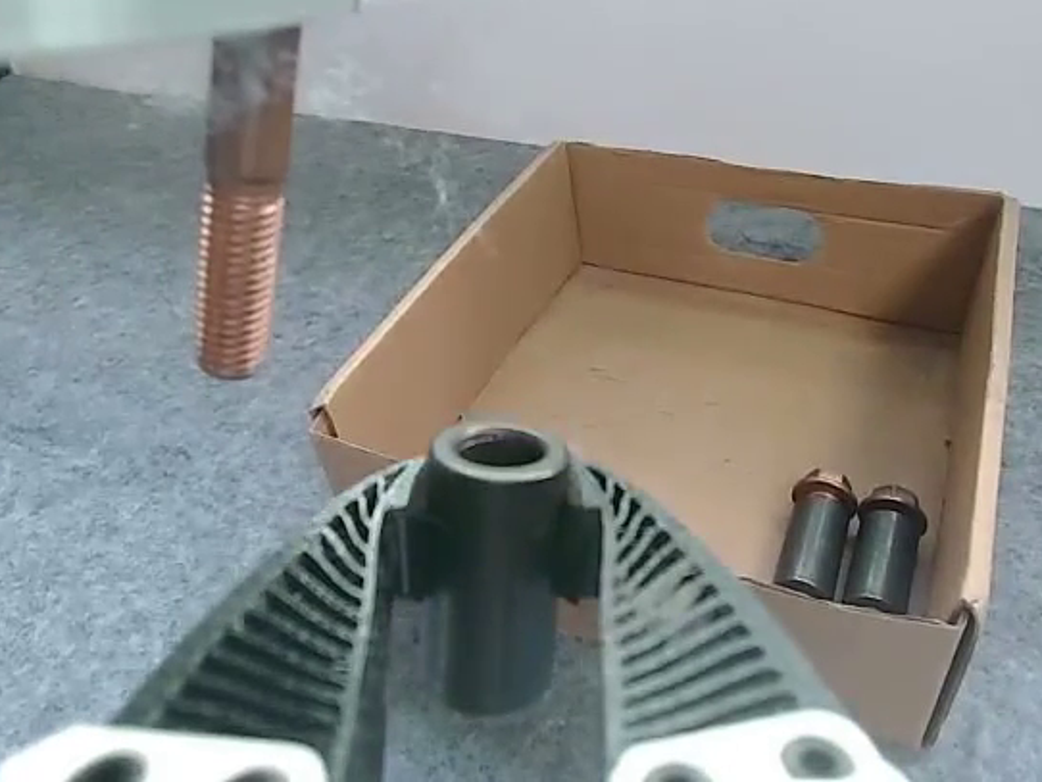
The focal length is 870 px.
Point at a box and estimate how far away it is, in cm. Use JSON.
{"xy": [700, 367], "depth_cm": 35.4}
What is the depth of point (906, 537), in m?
0.266
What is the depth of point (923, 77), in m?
0.414
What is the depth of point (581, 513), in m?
0.113
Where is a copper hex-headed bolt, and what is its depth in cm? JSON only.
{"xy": [256, 156], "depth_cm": 10.0}
